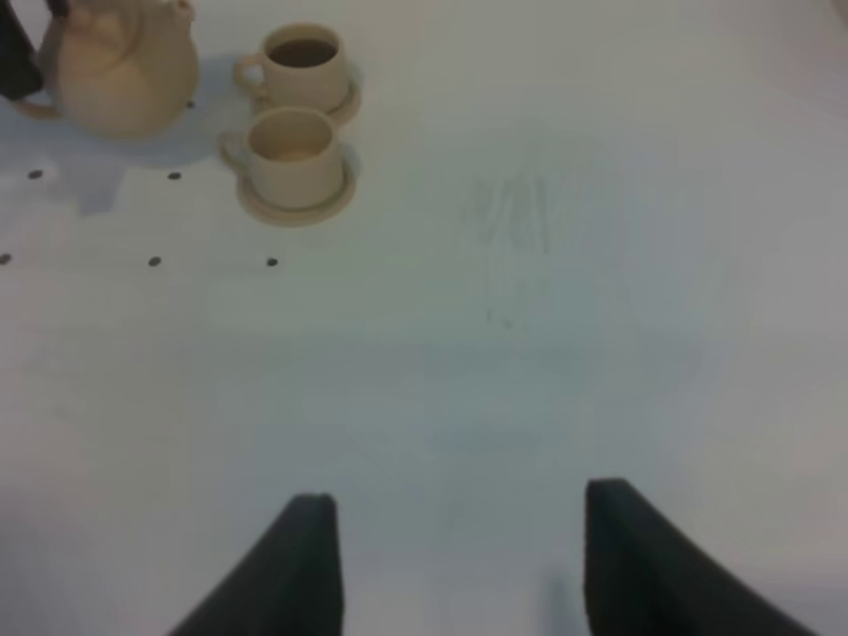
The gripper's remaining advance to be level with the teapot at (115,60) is 38.9 cm.
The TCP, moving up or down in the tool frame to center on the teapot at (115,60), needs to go 3.7 cm up.
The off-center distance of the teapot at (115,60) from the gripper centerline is 17.9 cm to the left.
